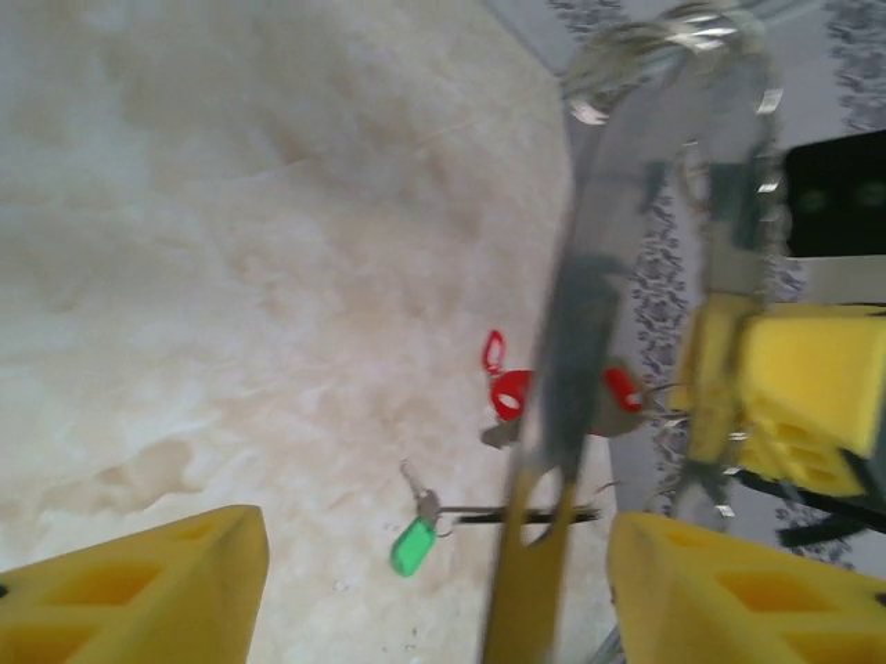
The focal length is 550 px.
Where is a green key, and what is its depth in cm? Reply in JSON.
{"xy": [417, 540], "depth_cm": 36.0}
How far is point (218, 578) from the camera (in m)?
0.076
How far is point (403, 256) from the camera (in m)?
0.400
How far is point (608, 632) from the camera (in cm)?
61.7
